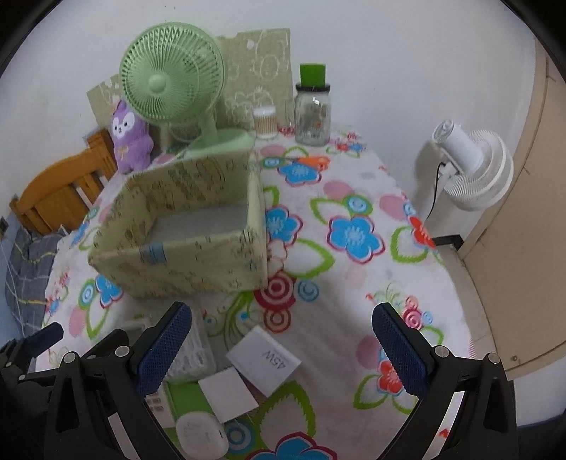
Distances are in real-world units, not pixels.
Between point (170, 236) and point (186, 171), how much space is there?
0.099 meters

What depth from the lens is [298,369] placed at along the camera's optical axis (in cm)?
18.8

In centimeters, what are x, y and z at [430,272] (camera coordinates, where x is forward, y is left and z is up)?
(23.9, -19.9, -4.0)

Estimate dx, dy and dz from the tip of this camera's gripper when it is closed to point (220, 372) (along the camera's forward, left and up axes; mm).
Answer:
(38, 56, -82)

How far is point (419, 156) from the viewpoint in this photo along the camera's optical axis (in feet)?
2.041

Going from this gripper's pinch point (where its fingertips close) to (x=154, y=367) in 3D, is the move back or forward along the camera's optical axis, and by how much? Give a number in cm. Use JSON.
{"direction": "back", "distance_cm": 6.3}

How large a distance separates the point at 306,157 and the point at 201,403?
437mm

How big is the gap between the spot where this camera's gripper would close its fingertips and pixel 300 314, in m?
0.106

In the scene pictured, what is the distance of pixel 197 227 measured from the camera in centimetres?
30.3

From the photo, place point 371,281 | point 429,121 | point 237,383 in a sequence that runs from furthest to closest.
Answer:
point 429,121 > point 371,281 > point 237,383

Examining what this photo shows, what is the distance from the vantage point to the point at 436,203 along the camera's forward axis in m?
0.836

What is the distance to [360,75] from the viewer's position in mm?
423

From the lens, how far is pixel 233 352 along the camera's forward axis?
181 mm

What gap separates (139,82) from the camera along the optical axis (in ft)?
0.768

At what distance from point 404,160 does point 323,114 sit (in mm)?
425

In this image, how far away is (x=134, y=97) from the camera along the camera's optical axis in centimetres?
26.5

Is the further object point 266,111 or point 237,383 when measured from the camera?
point 266,111

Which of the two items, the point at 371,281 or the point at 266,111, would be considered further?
the point at 266,111

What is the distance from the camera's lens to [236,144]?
44.8cm

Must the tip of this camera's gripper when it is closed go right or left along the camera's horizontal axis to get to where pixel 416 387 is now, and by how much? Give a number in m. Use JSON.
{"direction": "right", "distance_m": 0.050}

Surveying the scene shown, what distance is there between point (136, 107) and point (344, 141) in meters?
0.464

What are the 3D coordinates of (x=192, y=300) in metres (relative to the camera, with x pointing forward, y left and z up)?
(0.241, 0.107, -0.070)

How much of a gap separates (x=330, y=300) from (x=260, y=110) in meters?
0.442

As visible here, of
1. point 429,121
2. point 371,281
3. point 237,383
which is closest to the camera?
point 237,383

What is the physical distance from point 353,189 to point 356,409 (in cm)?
31.9

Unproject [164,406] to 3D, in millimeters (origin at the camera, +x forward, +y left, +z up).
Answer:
(139, 110, -155)
